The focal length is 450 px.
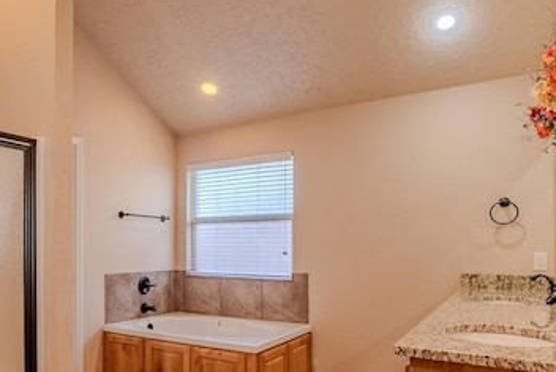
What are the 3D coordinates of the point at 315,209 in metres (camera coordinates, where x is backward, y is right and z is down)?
(-4.09, 0.30, 0.22)

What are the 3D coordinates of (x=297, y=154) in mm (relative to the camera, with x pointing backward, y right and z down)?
(-4229, 147, -268)

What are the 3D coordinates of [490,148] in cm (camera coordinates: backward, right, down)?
(-363, 147, -24)

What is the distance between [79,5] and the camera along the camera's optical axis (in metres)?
3.51

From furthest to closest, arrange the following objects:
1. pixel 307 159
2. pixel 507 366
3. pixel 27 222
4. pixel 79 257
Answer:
pixel 307 159
pixel 79 257
pixel 27 222
pixel 507 366

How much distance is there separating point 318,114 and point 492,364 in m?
3.04

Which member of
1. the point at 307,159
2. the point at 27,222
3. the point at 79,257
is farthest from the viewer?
the point at 307,159

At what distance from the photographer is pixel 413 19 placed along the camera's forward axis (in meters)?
3.34

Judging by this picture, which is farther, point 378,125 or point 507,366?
point 378,125

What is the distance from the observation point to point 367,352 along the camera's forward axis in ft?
12.3

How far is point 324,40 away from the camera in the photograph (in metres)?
3.53

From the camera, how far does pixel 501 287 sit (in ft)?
11.3

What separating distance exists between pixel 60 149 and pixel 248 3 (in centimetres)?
173

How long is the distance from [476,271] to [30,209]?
10.1 feet

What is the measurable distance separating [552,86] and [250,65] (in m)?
2.40

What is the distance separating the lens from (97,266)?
367 cm

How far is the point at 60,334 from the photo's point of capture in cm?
222

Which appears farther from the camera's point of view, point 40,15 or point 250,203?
point 250,203

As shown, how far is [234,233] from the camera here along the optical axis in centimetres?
443

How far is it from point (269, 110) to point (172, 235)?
159 centimetres

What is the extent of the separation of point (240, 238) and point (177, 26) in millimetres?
1967

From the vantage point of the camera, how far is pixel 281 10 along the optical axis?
3337mm

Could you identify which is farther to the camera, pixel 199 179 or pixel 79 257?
pixel 199 179
